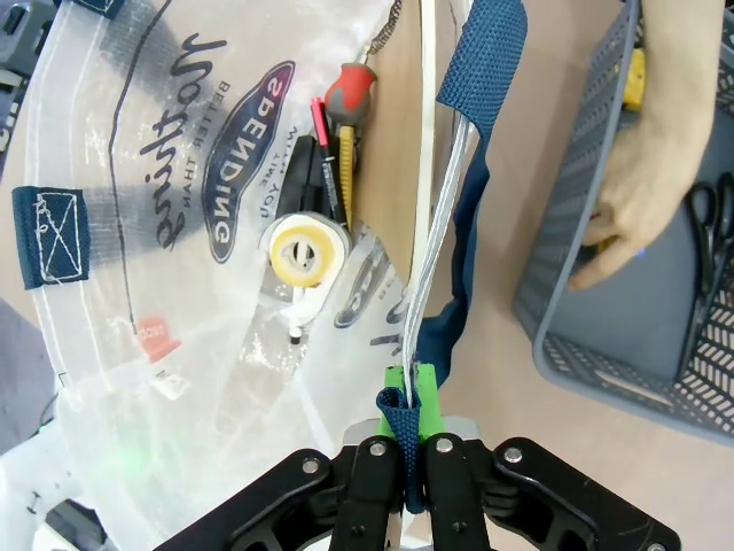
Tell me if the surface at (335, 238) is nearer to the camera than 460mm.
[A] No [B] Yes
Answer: [B] Yes
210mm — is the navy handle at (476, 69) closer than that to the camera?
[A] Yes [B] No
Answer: [A] Yes
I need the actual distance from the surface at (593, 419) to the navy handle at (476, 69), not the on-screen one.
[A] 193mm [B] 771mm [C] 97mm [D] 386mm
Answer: [D] 386mm
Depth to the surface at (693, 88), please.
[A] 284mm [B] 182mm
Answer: [B] 182mm
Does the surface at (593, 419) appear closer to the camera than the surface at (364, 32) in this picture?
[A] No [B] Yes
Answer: [A] No
